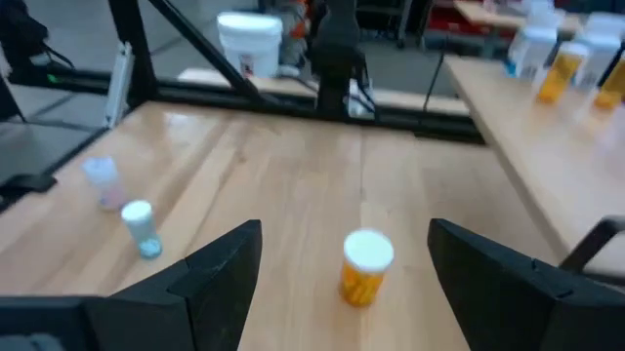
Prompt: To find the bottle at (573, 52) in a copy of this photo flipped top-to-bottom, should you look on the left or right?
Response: right

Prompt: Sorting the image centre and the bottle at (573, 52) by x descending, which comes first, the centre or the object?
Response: the object

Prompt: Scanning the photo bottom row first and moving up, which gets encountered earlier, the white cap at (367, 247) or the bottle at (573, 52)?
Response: the white cap

